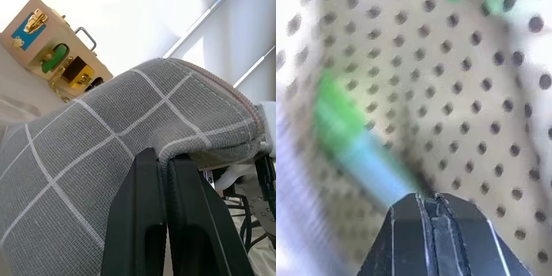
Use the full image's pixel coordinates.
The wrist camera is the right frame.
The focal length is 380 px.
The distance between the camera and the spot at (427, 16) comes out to 105 mm.
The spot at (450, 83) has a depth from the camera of 110 mm.
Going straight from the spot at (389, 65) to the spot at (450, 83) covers 19 mm.
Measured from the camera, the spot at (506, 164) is 99 mm away.
